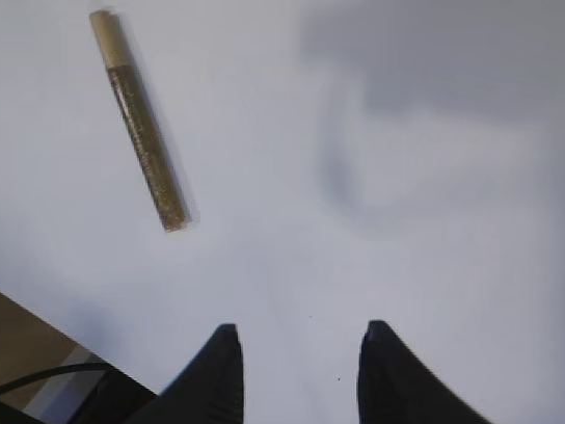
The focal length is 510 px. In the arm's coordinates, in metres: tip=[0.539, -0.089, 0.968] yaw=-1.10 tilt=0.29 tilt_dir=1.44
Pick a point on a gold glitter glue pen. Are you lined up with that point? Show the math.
Gold glitter glue pen: at (124, 77)
Spot straight below the gripper: (364, 196)
Gap right in the image ~ -0.138 m
Gap up in the image ~ 0.062 m
Image right, in the arm's axes = (cos(yaw), sin(yaw)) = (cos(-1.10), sin(-1.10)) = (0.454, -0.891)
Image up, in the arm's axes = (-sin(yaw), cos(yaw)) = (0.891, 0.454)
Move = gap right * image right + gap up * image up = -0.138 * (0.454, -0.891) + 0.062 * (0.891, 0.454) = (-0.007, 0.151) m
Goal = tip + move = (0.539, -0.089) + (-0.007, 0.151) = (0.532, 0.062) m
Length of the move = sqrt((-0.007)**2 + 0.151**2) = 0.151 m
Lined up (within 0.02 m)? 0.151 >= 0.02, so no
